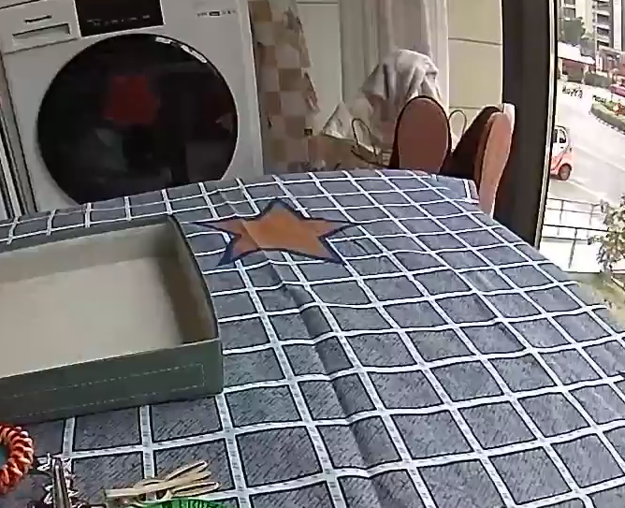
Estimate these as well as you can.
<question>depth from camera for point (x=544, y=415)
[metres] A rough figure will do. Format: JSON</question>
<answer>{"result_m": 0.31}</answer>
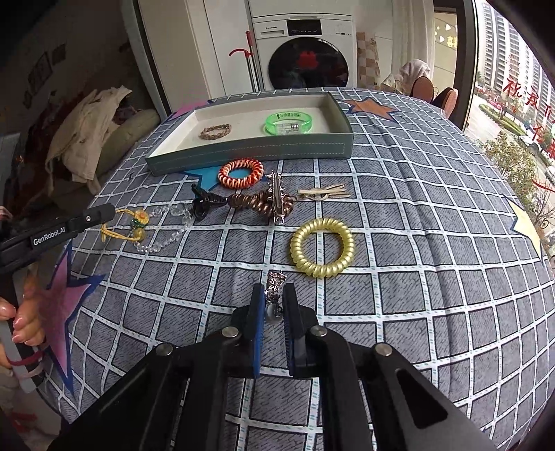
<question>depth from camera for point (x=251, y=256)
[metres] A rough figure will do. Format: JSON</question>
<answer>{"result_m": 0.18}</answer>
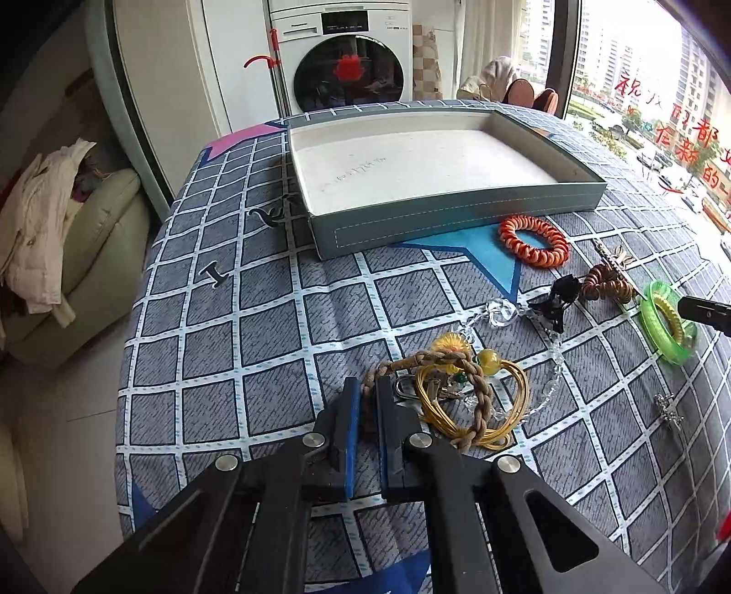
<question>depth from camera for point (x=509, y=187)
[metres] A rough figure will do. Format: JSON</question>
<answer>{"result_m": 0.16}</answer>
